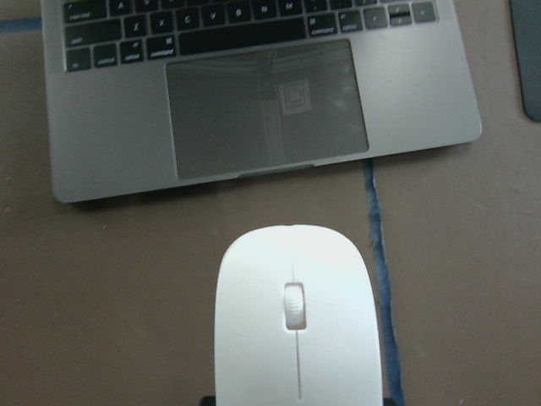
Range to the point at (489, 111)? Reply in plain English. I'd estimate 11.7 inches.
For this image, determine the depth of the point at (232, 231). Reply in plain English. Depth: 10.9 inches.
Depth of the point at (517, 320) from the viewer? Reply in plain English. Close to 10.8 inches.
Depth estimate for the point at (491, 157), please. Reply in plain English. 11.5 inches from the camera.
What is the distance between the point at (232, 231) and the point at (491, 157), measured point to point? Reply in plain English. Best guess: 7.8 inches.
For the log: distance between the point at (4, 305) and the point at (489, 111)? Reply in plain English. Looks like 14.7 inches.
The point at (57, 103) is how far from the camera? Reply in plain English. Estimated at 11.2 inches.
